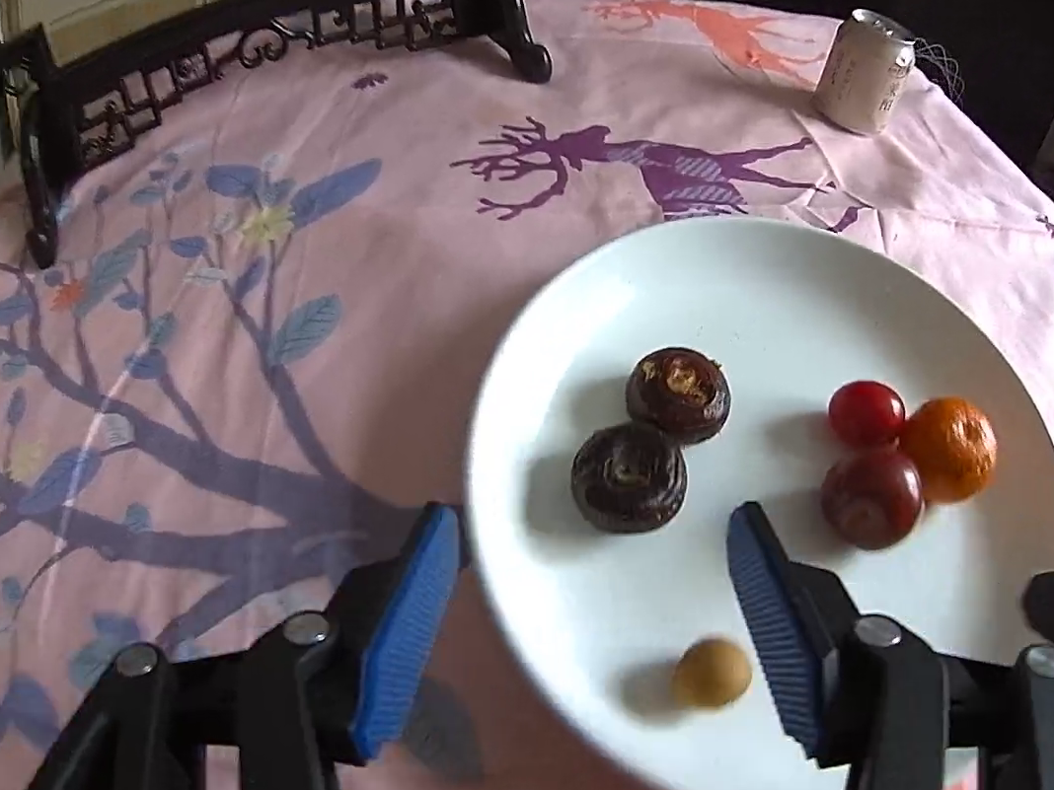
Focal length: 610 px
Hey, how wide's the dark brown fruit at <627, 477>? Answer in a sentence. I'd put it at 4 cm.
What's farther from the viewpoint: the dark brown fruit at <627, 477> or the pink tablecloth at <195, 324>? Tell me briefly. The pink tablecloth, I'd say.
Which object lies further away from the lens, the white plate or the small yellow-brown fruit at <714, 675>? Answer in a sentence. The white plate is further.
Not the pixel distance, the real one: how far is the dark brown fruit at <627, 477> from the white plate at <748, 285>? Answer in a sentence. That's roughly 12 cm.
